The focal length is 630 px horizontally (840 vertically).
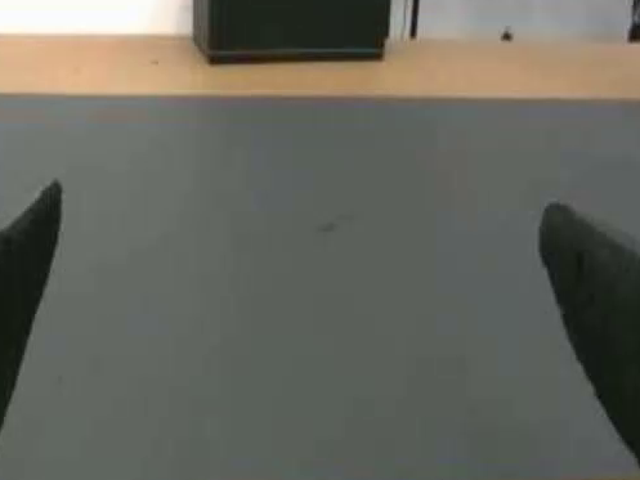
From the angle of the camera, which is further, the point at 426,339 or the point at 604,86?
the point at 604,86

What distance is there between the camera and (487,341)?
279 mm

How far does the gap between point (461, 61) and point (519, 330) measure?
46.8 cm

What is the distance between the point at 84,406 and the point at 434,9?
3.040m

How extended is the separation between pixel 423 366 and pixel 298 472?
0.242 ft

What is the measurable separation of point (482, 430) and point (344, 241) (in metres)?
0.128

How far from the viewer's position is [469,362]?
0.875 ft

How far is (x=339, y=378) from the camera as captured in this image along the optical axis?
25.1cm

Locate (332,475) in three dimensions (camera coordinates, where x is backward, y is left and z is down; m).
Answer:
(-0.211, -0.004, 0.059)

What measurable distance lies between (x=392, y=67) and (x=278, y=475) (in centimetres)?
51.4

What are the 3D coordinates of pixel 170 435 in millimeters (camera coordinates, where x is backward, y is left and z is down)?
(-216, 53, 52)

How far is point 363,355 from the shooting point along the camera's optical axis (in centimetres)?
26.3

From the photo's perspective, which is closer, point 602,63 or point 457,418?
point 457,418

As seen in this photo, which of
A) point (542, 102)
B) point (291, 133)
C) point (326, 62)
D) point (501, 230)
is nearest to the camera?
point (501, 230)

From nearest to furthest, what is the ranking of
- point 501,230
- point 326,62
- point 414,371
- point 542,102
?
1. point 414,371
2. point 501,230
3. point 542,102
4. point 326,62

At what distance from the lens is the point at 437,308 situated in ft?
0.974

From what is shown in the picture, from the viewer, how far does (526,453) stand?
0.228 meters

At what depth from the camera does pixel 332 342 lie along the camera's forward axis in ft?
0.883

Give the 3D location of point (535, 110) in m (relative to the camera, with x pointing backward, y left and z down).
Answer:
(-0.569, -0.186, -0.085)

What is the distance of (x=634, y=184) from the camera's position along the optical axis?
0.439m

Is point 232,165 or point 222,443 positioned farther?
point 232,165

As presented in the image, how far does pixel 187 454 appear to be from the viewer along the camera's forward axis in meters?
0.210

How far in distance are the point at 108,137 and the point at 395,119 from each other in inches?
9.09
